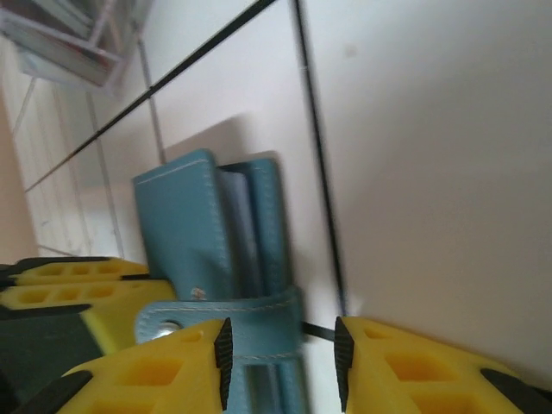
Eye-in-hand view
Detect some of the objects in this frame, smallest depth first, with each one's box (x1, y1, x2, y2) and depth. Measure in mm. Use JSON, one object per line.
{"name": "blue leather wallet", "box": [134, 150, 307, 414], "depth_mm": 124}
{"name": "clear plastic container", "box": [0, 0, 153, 95], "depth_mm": 154}

